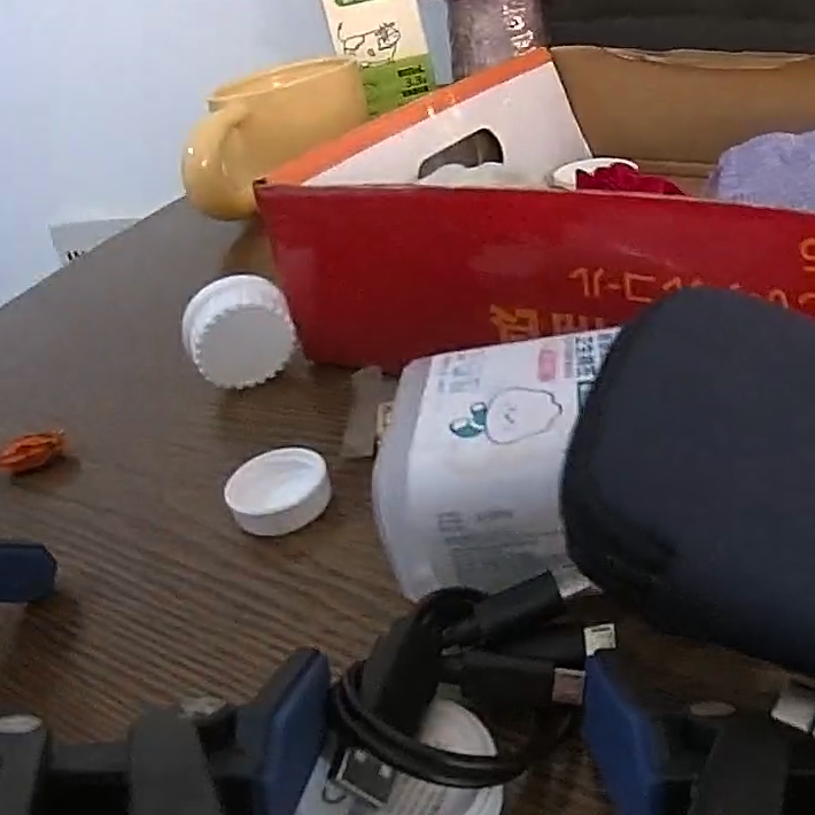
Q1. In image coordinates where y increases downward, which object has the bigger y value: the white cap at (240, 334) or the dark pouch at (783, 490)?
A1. the dark pouch

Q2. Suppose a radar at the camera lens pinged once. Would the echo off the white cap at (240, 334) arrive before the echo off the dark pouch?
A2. no

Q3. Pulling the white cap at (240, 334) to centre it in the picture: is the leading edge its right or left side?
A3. right

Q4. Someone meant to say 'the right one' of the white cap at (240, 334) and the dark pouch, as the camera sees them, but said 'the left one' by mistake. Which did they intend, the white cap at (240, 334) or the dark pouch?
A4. the dark pouch

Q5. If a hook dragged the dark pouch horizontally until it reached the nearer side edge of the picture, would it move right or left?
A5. right

